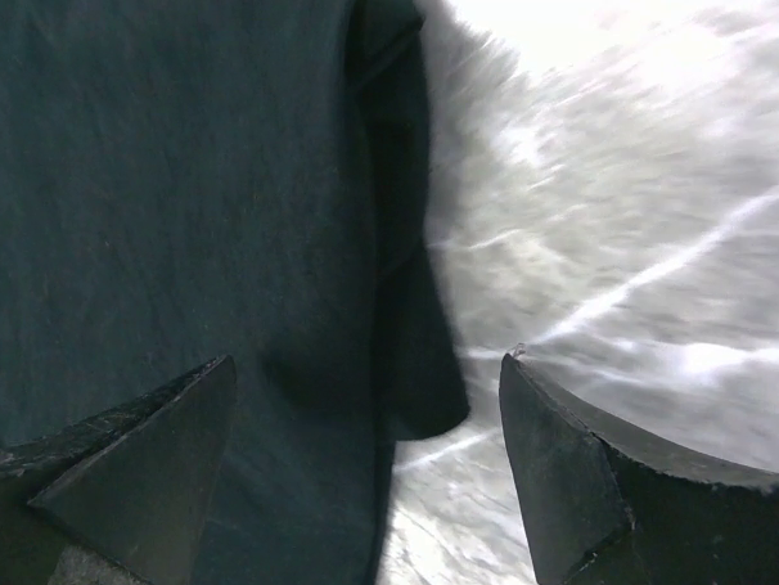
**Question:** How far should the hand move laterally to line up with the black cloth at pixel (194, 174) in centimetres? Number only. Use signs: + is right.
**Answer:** -5.7

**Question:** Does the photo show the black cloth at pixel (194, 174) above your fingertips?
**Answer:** yes

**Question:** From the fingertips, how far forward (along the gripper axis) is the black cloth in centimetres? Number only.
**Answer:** 5.8

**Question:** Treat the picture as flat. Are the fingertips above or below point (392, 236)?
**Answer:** below

